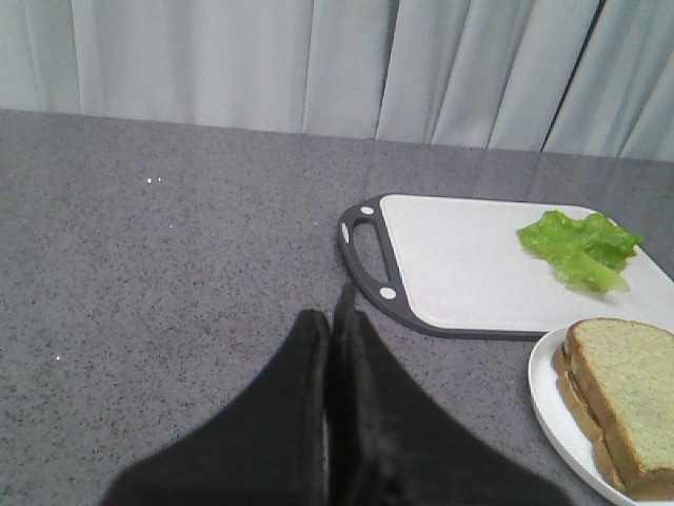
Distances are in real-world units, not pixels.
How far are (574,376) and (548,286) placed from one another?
0.464 ft

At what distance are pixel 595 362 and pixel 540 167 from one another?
0.46 meters

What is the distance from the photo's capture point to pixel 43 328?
408 mm

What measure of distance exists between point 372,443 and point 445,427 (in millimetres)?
11

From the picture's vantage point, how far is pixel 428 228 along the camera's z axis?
59.2 cm

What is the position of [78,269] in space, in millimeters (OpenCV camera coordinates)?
(-234, 36, 469)

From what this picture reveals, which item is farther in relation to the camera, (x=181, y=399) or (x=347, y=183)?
(x=347, y=183)

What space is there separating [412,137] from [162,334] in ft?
1.72

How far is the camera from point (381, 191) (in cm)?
66.5

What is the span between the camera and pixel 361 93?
0.76 metres

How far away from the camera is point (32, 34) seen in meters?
0.68

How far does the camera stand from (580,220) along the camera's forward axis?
64.2 cm

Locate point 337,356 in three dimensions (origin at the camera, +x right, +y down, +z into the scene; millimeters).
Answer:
(0, 28, 113)

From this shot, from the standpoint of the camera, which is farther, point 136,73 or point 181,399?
point 136,73

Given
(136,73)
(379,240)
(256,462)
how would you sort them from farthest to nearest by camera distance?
(136,73) > (379,240) > (256,462)

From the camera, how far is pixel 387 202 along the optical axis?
2.063ft

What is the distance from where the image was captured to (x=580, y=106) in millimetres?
813

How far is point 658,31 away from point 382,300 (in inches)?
24.32

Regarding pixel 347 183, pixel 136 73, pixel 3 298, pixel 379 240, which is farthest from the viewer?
pixel 136 73

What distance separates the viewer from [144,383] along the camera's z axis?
0.38m

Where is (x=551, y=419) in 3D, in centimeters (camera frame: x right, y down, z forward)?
(15.7, 13.9, 38.3)

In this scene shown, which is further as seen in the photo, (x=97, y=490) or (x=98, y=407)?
(x=98, y=407)

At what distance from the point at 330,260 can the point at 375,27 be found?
36.4cm
